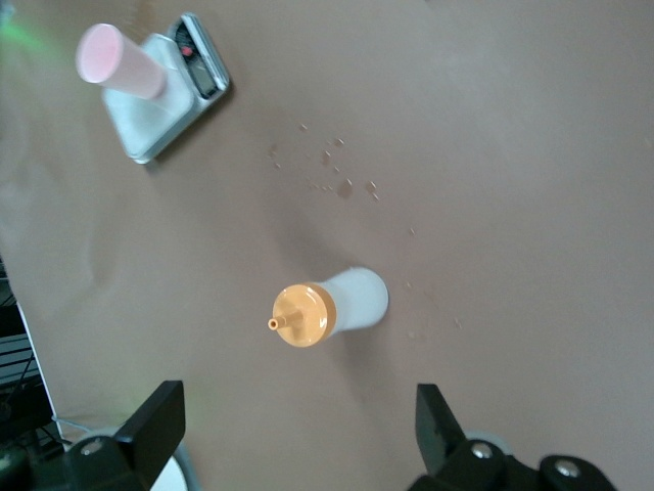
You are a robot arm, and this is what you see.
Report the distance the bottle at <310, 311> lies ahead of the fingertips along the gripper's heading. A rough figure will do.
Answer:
17cm.
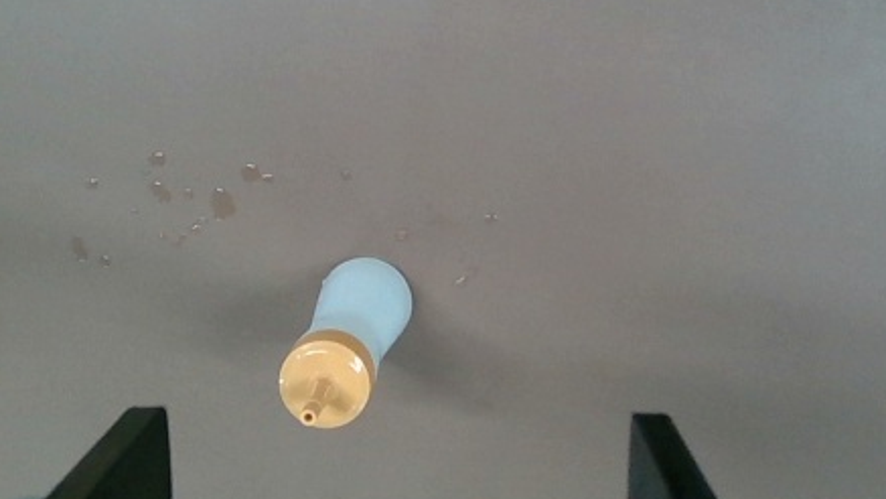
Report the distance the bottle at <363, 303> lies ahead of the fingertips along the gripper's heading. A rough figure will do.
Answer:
36cm.
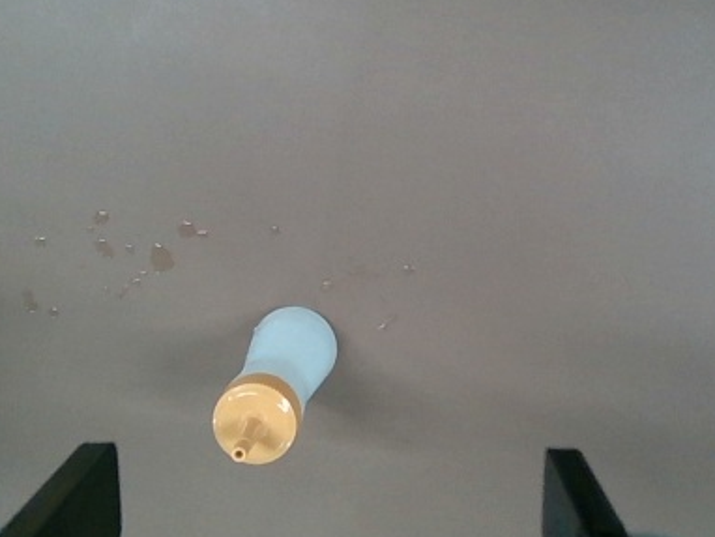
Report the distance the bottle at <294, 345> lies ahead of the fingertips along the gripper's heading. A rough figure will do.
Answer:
37cm.
